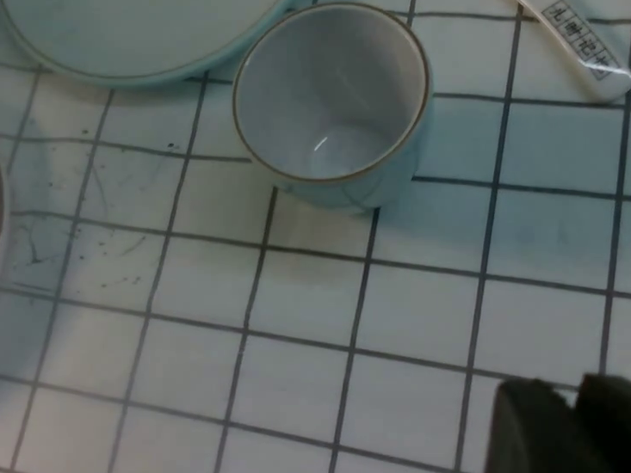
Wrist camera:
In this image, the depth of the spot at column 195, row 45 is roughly 375 mm.
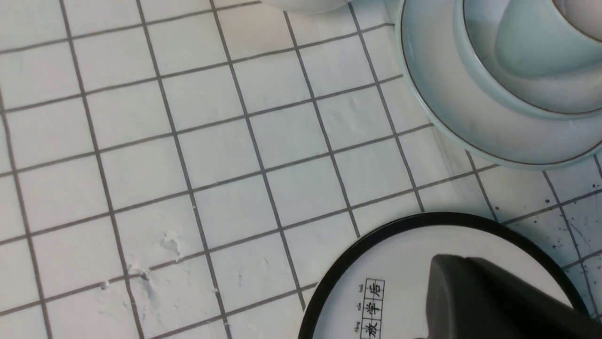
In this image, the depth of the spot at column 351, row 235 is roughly 272 mm.
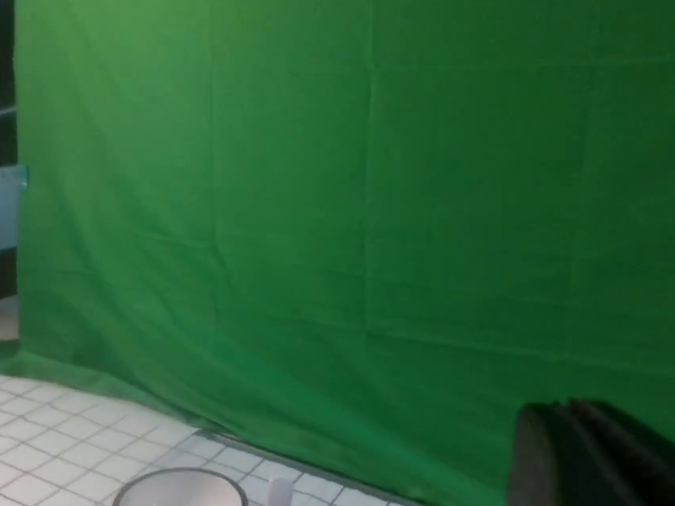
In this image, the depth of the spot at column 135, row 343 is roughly 872 mm.
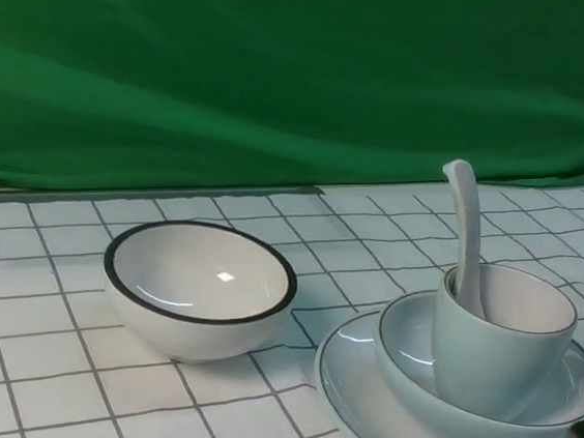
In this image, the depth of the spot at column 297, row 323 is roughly 601 mm.
